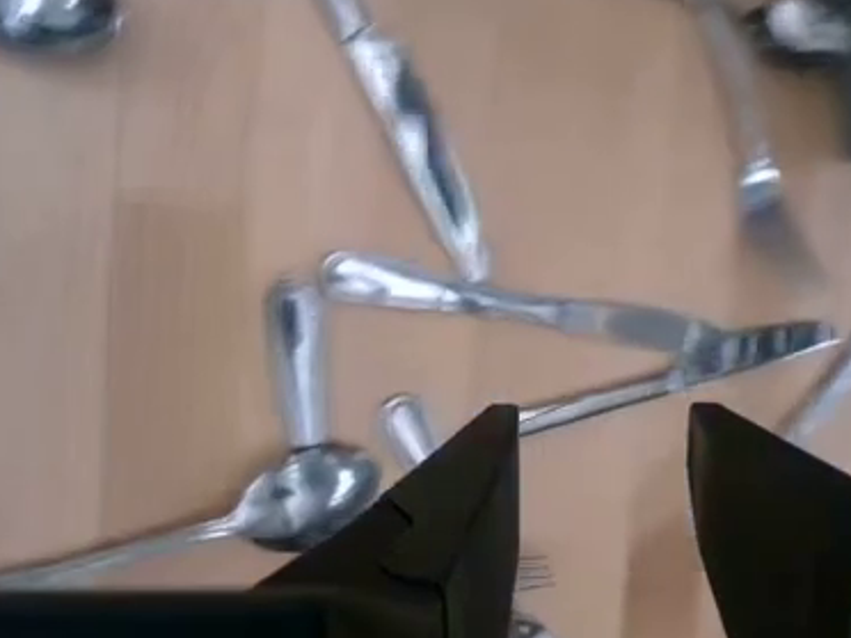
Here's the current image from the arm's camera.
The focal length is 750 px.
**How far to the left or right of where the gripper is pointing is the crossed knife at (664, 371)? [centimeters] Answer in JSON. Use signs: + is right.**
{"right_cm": 5.5}

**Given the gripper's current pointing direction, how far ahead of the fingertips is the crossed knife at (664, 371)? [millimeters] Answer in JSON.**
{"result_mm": 244}

